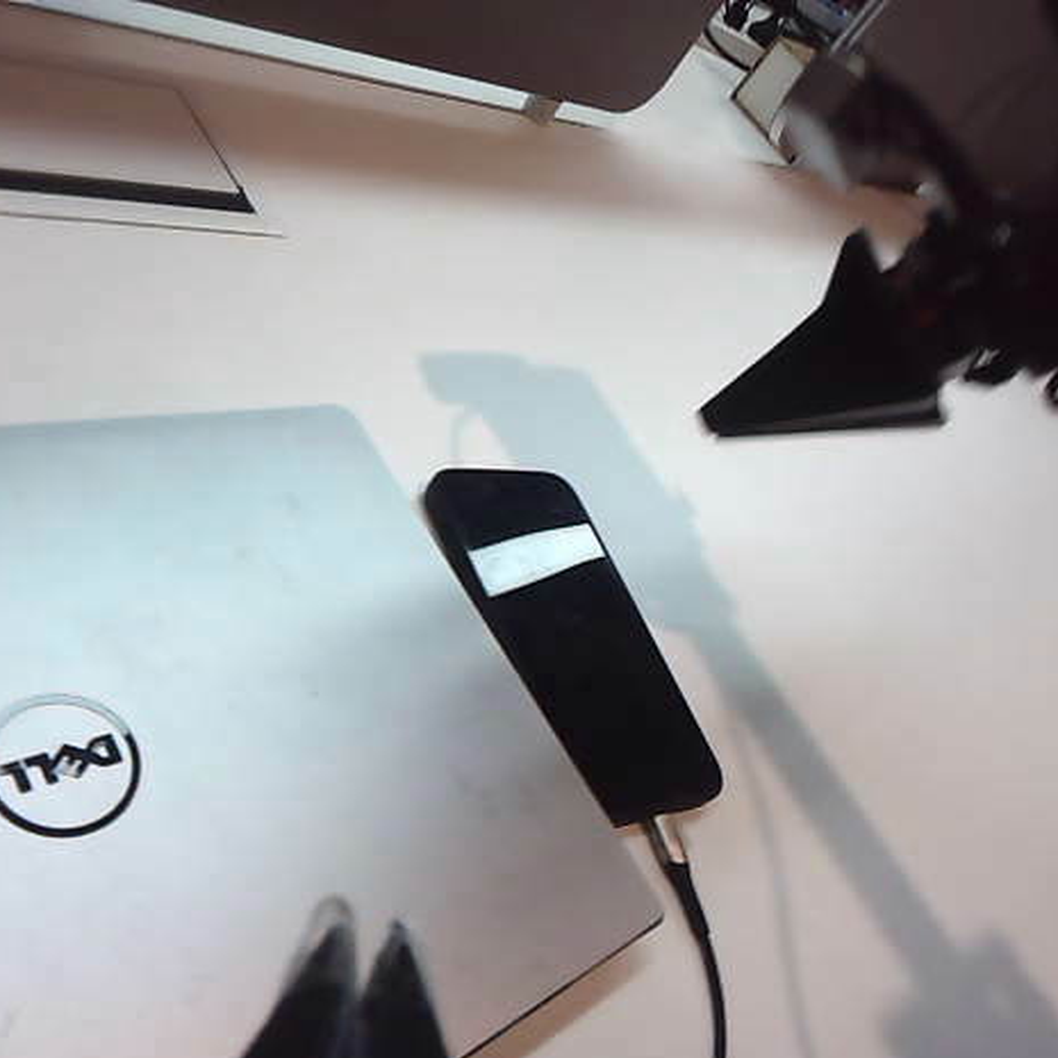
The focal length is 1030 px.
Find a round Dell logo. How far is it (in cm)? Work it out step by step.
Pixel: (60, 763)
Opposite edges: (59, 695), (59, 836)
Apparent span = 836 - 695 = 141 px
Physical span ≈ 3.9 cm
Depth = focal length * physical span / apparent span = 1030 * 3.9 / 141 = 28.5 cm
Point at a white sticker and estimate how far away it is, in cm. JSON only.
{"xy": [515, 563], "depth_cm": 42.9}
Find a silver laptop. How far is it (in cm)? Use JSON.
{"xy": [98, 695], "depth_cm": 28.7}
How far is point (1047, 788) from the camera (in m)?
0.552
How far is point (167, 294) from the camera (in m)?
0.437
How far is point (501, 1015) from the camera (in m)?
0.289
